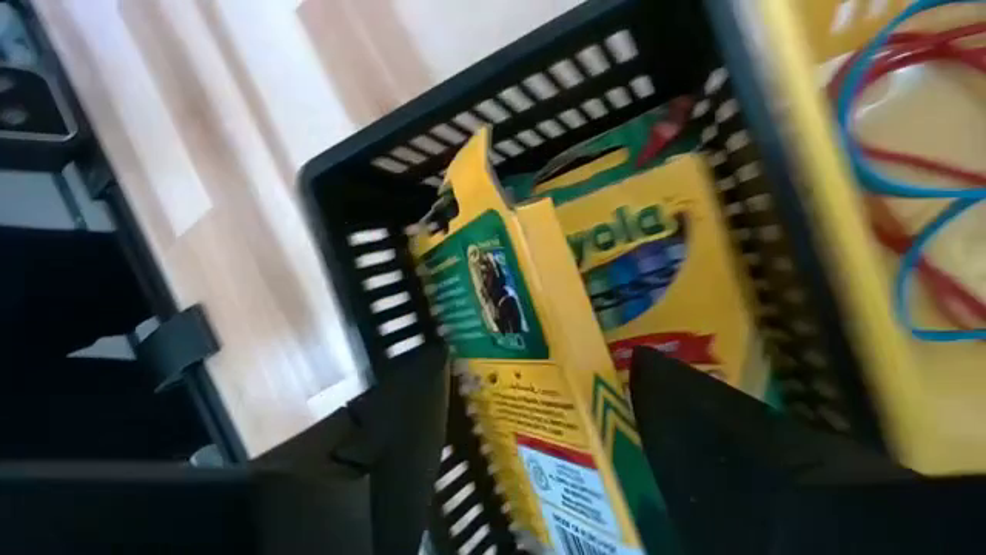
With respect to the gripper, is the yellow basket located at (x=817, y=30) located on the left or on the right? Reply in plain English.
Right for the yellow basket located at (x=817, y=30).

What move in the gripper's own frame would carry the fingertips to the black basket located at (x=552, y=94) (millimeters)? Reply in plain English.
4 millimetres to the right, 55 millimetres up and 34 millimetres forward in the hand's frame.

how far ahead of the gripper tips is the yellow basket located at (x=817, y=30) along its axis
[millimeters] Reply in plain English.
42 millimetres or so.

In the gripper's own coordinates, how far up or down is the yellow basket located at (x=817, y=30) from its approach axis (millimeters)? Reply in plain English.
Move 70 millimetres up.

